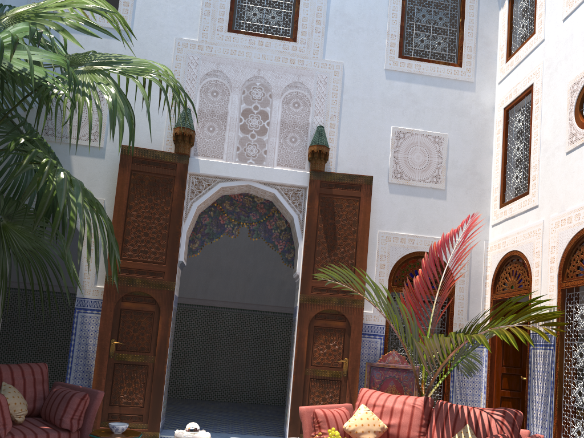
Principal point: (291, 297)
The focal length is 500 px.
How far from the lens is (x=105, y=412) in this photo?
410cm

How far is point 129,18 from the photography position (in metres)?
4.52

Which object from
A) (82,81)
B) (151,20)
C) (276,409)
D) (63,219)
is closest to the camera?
(82,81)

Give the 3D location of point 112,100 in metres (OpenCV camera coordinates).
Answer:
(-1.06, -1.17, 2.96)

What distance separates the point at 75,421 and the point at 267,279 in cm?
443

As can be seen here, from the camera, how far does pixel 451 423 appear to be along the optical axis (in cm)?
304

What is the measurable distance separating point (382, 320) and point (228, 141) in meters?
2.15

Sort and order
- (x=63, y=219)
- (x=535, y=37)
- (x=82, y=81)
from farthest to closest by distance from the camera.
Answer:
(x=535, y=37) → (x=63, y=219) → (x=82, y=81)

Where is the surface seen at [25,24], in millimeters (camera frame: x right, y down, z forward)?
(-1254, -1290, 2354)

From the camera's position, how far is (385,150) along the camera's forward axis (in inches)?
185

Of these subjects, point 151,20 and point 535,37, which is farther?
point 151,20

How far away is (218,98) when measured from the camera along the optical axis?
455 centimetres

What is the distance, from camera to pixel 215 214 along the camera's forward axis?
4.75 m

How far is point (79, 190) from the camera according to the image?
9.54 ft

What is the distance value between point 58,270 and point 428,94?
375 centimetres

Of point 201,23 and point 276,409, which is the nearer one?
point 201,23

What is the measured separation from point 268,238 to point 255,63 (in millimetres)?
1612

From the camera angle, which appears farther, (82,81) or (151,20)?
(151,20)

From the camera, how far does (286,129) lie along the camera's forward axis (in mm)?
4598

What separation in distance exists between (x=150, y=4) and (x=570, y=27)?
3.55 metres

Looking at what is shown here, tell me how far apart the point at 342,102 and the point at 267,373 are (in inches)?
153

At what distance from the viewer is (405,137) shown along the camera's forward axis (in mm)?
4729

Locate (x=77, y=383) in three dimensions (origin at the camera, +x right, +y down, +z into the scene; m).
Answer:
(-1.80, 0.72, 4.19)
